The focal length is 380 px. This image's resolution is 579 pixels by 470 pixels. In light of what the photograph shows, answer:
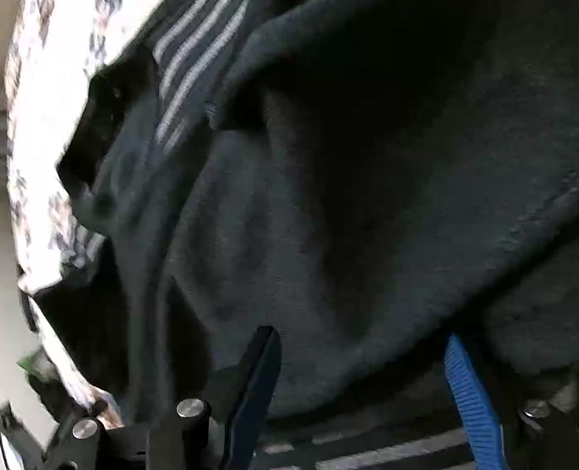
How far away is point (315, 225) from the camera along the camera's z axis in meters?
0.130

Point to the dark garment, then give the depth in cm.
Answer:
(395, 118), 11.9 cm

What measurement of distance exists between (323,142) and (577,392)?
0.135 meters

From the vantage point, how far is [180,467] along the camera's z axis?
0.200 ft

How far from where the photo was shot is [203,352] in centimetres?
21.4

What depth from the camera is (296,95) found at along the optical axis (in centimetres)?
12.3

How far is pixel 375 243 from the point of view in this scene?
12.8 cm

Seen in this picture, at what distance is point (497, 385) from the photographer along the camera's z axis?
0.075m

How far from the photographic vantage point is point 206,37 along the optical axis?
18.8 cm

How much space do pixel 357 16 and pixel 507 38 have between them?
0.048 m

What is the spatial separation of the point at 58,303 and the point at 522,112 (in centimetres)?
35.6

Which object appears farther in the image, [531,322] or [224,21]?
[224,21]

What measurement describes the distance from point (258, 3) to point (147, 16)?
16.6cm

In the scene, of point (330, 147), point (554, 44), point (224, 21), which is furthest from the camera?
point (224, 21)

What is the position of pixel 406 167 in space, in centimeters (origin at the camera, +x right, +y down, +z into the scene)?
(3.9, -2.3, 12.0)

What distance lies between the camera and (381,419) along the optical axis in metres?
0.144

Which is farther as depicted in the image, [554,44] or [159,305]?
[159,305]

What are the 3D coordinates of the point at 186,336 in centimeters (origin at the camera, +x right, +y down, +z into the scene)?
(-6.5, 6.1, 21.9)
